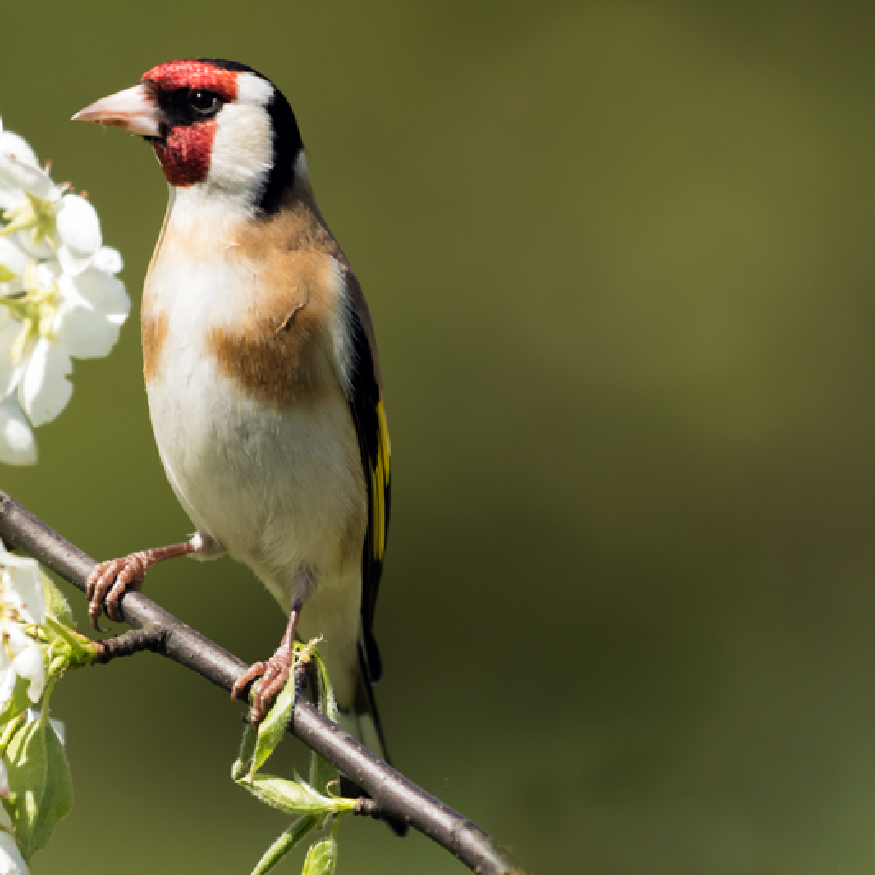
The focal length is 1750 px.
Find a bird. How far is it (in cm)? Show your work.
Location: (260, 373)
Endpoints: (201, 58), (363, 742)
Size in the image = sqrt((363 - 201)^2 + (742 - 58)^2) = 703 px
Actual size ≈ 11.3 cm
Depth = focal length * actual size / size in the image = 1750 * 11.3 / 703 = 28.1 cm
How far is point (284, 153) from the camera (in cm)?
29.0
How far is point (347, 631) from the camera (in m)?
0.318
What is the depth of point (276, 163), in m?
0.288
